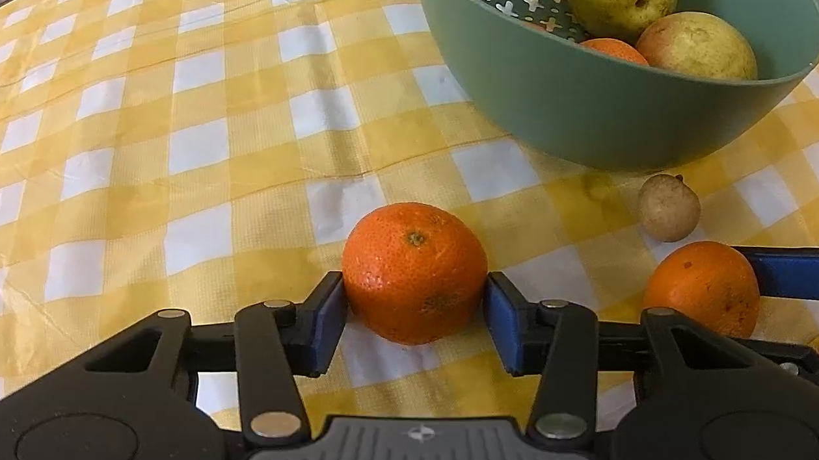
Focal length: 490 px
The orange at pixel (414,270) width (cm)? Leave out the unit.
4.2
Work out how far the orange at pixel (414,270) is from the camera's viewpoint. In cm, please. Leave out the unit.
12.9
Based on this photo, what's the distance between the worktop at pixel (157,124) and the orange at pixel (414,270) (cm)? Leave out the unit.
16.0
